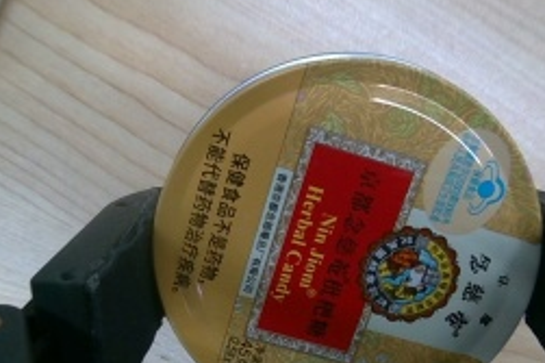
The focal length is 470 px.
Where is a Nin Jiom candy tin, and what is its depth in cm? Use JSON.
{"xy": [348, 220], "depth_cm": 8.2}
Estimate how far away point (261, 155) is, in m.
0.08
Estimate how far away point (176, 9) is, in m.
0.14
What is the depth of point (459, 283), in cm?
8.5
